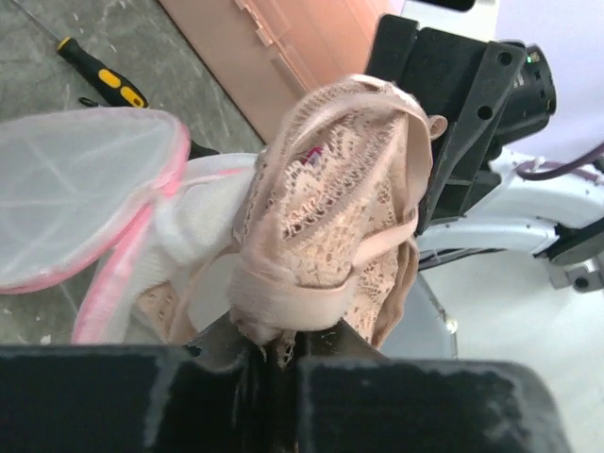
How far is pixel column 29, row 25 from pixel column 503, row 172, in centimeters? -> 43.8cm.
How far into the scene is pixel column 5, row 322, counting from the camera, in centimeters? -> 24.4cm.
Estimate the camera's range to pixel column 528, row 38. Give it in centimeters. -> 58.5cm.
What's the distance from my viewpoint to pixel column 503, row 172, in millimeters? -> 389mm.
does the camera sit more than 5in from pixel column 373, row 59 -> Yes.
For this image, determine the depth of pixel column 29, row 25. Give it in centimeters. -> 33.7cm.
